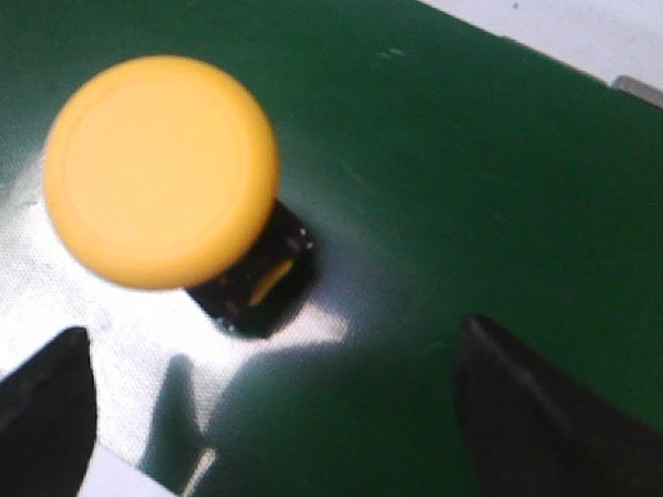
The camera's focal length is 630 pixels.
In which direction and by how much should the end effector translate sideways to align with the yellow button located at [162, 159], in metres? 0.020 left
